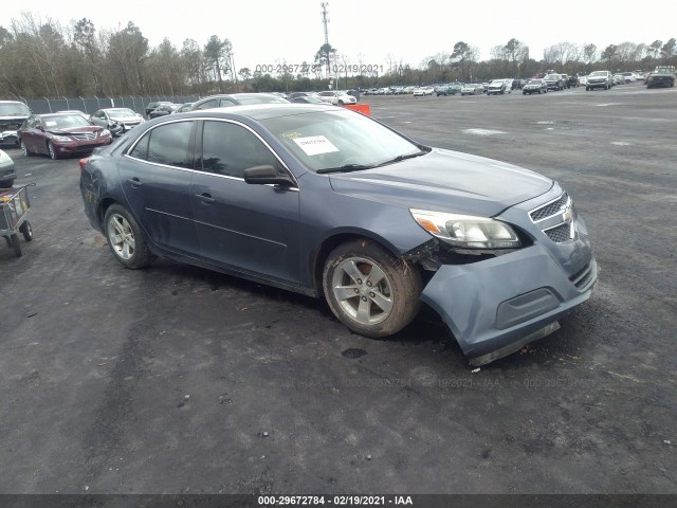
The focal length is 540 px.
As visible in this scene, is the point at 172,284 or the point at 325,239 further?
the point at 172,284

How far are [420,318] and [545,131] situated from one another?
15.4m

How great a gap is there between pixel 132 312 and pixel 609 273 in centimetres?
433

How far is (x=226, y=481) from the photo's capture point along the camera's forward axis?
2613mm

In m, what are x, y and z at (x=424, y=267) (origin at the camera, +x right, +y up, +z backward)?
(0.56, -0.09, -3.51)

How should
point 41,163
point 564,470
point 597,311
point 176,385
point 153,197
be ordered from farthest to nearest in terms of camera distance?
point 41,163, point 153,197, point 597,311, point 176,385, point 564,470

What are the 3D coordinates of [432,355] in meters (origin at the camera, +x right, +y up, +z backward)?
(0.64, -0.69, -3.67)

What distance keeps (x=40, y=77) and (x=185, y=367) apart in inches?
2002

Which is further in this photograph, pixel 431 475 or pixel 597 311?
pixel 597 311

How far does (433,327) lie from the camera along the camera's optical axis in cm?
408

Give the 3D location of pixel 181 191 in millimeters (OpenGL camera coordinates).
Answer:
(-1417, 568, -4848)

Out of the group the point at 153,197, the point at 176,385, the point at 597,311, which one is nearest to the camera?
the point at 176,385

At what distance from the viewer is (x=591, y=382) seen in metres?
3.24

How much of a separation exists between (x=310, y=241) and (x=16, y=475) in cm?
225

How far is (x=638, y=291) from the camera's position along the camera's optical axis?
450 centimetres

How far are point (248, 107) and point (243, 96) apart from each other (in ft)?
32.1

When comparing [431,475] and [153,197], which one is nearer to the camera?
[431,475]

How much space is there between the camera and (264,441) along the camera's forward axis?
2883 mm

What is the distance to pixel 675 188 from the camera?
8.30 meters

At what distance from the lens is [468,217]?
3445mm

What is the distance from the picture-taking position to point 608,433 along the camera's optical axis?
2.79m

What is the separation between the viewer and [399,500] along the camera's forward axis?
2.44m

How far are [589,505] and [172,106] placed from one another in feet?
113
